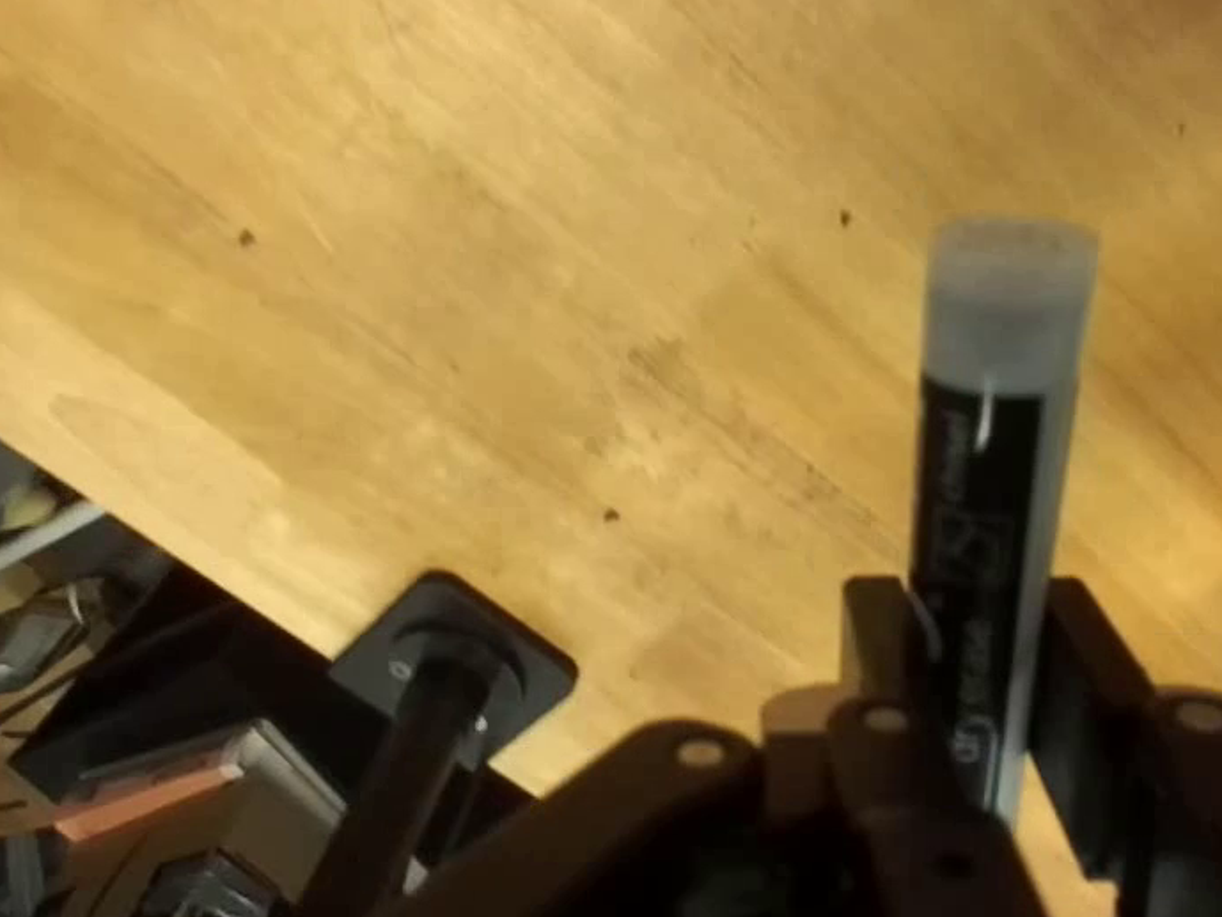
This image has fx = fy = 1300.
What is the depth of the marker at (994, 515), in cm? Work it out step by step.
Physical span ≈ 1.6 cm
Opposite edges: (915, 504), (1055, 525)
Span in pixels = √((1055 − 915)² + (525 − 504)²) = 142 px
Depth = focal length × physical span ÷ span in pixels = 1300 × 1.6 ÷ 142 = 14.6 cm
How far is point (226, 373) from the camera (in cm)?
45.7
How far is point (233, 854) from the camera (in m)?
1.07
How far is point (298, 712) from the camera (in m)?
1.18
